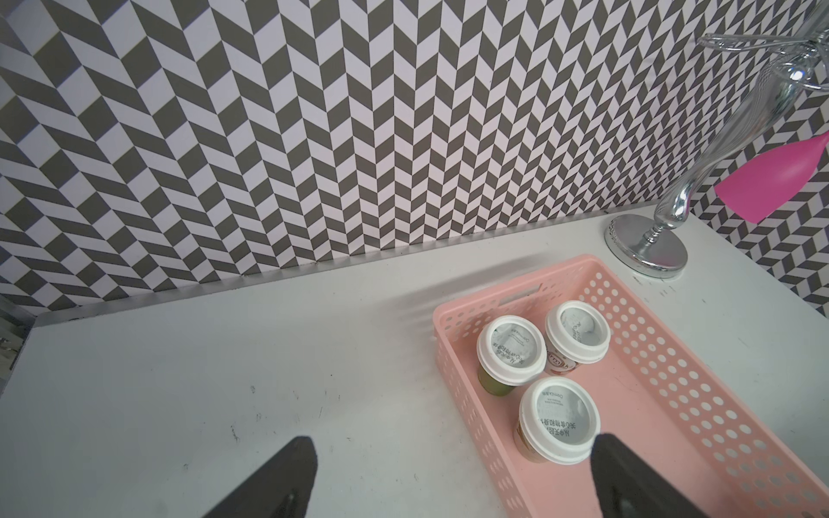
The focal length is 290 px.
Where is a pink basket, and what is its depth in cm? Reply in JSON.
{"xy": [669, 409], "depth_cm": 35.5}
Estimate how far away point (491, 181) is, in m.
0.480
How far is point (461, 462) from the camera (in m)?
0.300
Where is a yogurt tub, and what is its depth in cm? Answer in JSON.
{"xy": [511, 339], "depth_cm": 31.6}
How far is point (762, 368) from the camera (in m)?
0.430
